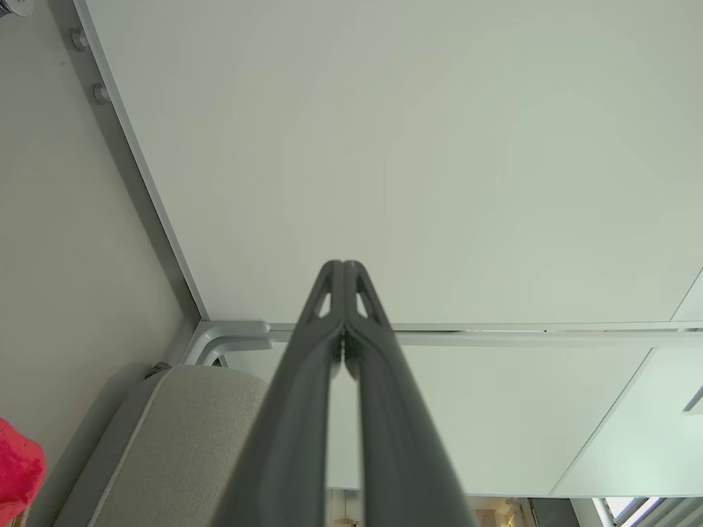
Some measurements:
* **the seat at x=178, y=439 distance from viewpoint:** 566 millimeters
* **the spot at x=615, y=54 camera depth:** 511 millimeters
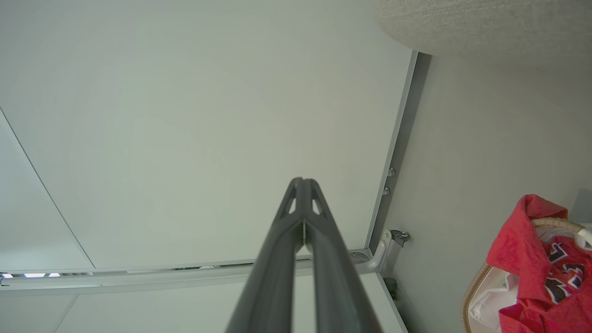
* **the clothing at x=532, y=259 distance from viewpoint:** 259 millimeters
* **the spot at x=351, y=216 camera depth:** 924 millimeters
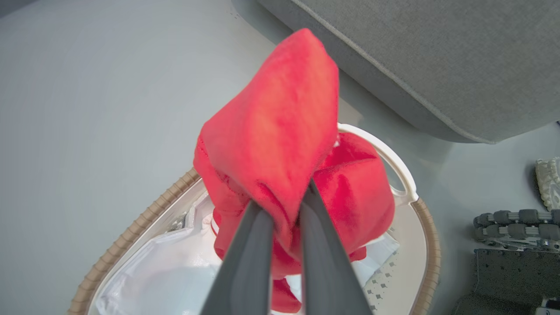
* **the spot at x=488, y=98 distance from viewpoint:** 262 millimeters
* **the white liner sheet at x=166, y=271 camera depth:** 196 millimeters
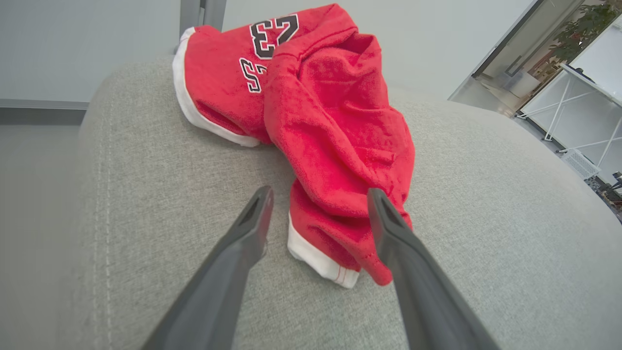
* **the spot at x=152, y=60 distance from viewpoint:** 253 millimeters
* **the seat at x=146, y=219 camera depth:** 141 millimeters
